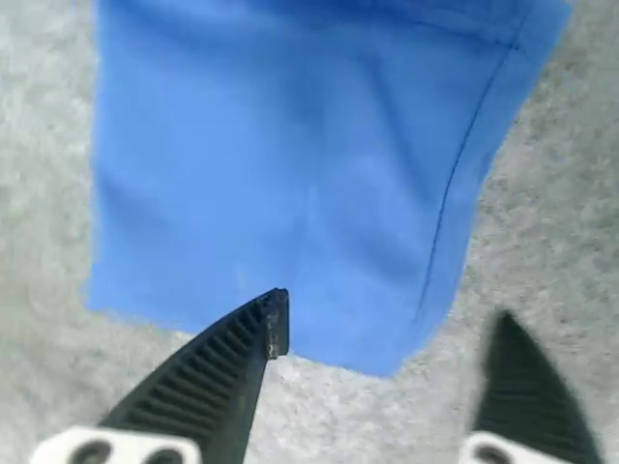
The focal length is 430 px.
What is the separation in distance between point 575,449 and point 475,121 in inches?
4.94

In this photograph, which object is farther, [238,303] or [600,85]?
[238,303]

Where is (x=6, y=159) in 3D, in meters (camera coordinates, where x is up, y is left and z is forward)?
(0.031, 0.132, 0.183)

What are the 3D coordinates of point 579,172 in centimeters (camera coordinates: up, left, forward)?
(2.4, -10.5, 17.6)

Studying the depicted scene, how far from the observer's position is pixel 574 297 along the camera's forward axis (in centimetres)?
19.7

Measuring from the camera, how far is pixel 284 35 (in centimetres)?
16.2

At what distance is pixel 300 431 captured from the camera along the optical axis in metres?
0.234

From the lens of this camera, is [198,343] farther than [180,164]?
No

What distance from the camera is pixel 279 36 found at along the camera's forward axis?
6.37 inches

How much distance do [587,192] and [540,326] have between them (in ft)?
0.214

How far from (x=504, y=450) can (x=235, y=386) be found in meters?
0.053

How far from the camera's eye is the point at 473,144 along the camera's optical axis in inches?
6.80

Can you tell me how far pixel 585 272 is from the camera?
0.631ft

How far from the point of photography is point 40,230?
195mm

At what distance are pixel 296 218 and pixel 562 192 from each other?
0.110 m

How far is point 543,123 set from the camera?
170mm

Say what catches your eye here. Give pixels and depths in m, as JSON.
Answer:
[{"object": "blue shirt", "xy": [291, 163], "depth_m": 0.179}]

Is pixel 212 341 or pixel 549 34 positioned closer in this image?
pixel 212 341
